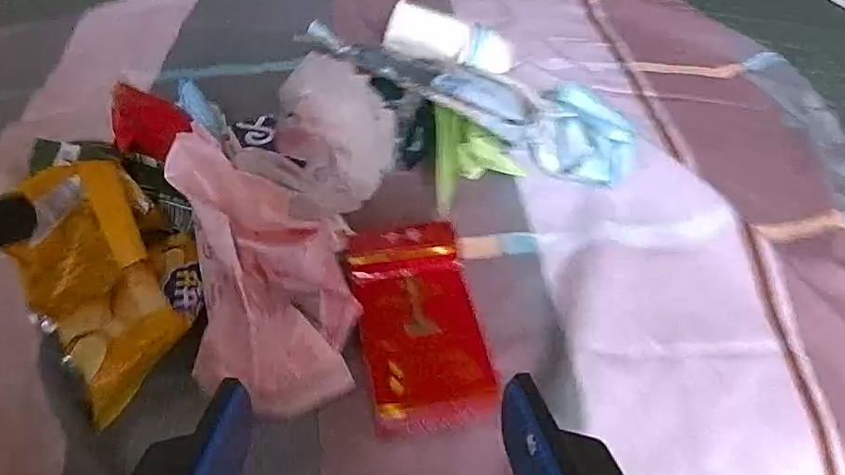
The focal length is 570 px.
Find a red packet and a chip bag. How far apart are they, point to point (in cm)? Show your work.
Red packet: pixel (423, 328), depth ≈ 26.1 cm
Chip bag: pixel (109, 274), depth ≈ 24.5 cm
Gap across the image ≈ 14.9 cm
Depth gap = 26.1 - 24.5 = 1.6 cm
Distance = √(gap across the image² + depth gap²) = √(14.9² + 1.6²) = 15.0 cm
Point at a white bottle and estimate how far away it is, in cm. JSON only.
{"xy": [442, 33], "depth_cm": 36.7}
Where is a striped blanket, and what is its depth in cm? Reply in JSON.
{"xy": [661, 219], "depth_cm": 33.0}
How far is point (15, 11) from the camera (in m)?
0.612
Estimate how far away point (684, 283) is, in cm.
30.0
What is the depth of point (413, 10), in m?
0.366
